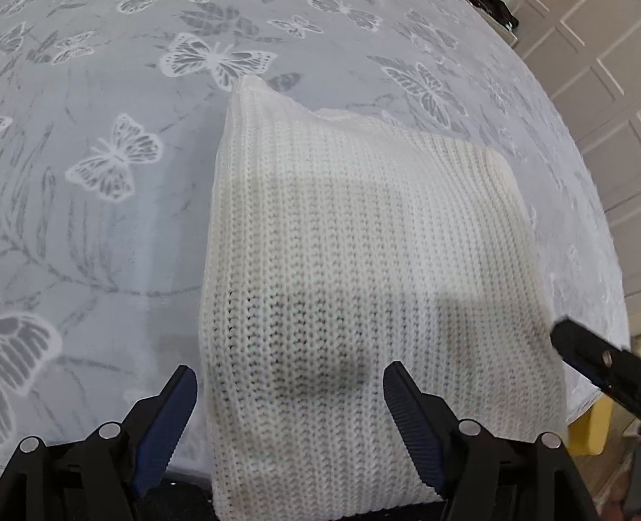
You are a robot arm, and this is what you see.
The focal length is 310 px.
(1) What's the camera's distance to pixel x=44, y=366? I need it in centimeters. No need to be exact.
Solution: The camera is 12 cm from pixel x=44, y=366.
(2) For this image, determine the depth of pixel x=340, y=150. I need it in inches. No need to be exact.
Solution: Maybe 6 in.
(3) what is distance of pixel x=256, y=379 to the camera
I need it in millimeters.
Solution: Close to 114 mm.
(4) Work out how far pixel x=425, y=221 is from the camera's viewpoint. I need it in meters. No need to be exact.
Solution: Roughly 0.16 m from the viewpoint.
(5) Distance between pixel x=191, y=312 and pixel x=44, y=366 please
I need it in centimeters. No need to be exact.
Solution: Roughly 10 cm.
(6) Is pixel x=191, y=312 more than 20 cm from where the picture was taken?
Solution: no
